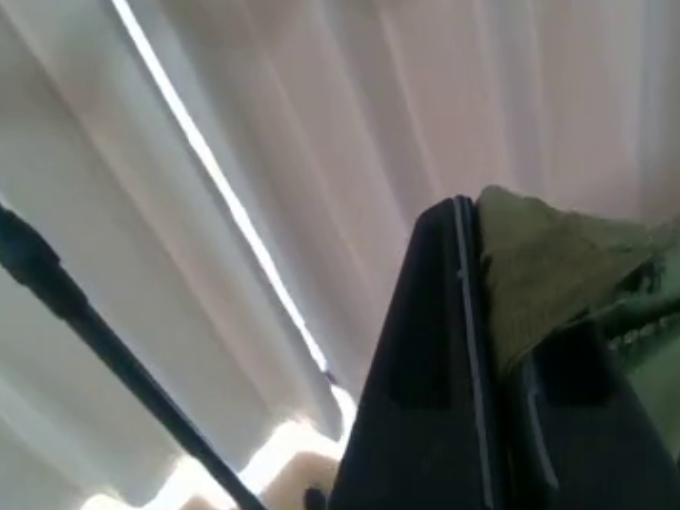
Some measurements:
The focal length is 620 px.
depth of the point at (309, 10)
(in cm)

71.0 cm or so.

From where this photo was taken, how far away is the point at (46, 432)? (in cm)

Looks like 105.5 cm.

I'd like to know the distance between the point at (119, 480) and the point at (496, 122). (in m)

The distance is about 0.905 m.

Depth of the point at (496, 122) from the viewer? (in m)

It's roughly 0.856 m from the lens.

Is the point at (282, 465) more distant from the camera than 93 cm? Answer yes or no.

yes

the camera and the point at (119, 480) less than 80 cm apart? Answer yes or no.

no

